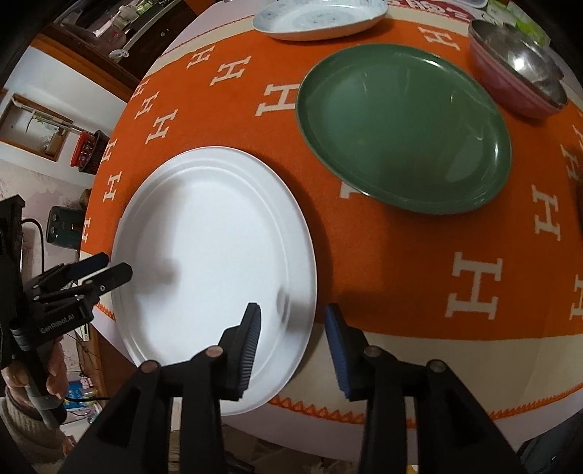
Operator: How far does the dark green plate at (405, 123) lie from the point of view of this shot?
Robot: 13.4 centimetres, roughly.
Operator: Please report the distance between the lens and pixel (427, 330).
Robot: 12.0 centimetres.
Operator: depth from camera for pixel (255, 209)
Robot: Approximately 15.4 centimetres.
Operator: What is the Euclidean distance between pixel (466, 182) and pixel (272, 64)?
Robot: Approximately 22.4 centimetres.
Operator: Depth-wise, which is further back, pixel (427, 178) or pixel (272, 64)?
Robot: My answer is pixel (272, 64).
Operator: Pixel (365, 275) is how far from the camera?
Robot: Somewhere near 13.6 centimetres.
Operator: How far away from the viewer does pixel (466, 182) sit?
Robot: Roughly 11.4 centimetres from the viewpoint.
